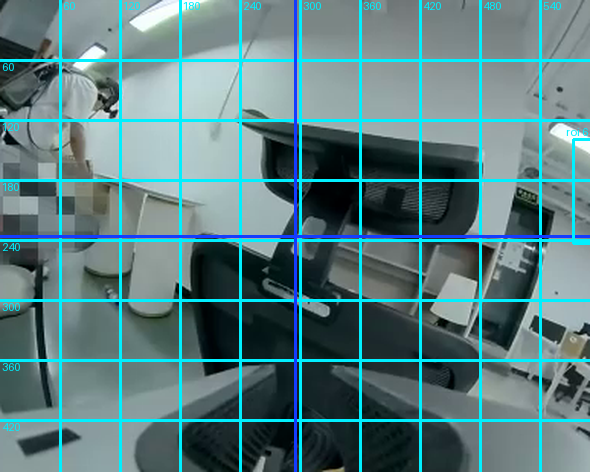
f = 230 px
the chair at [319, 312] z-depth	250 millimetres
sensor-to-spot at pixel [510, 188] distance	886 millimetres
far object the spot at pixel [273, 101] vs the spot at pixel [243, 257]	The spot at pixel [273, 101]
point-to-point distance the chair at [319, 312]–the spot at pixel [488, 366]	3975 millimetres
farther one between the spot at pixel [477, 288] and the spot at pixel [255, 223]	The spot at pixel [255, 223]
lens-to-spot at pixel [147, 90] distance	2211 millimetres
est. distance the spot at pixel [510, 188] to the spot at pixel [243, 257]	1296 millimetres
